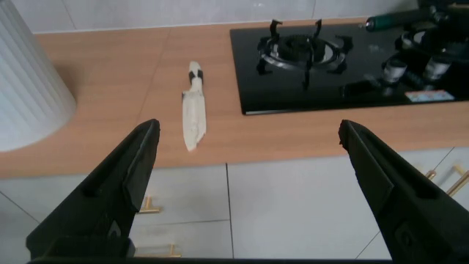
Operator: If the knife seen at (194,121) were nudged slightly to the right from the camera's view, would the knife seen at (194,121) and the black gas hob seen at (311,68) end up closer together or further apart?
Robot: closer together
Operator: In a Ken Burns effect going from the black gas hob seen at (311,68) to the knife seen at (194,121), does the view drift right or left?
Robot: left
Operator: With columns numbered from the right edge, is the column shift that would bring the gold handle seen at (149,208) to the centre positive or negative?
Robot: negative
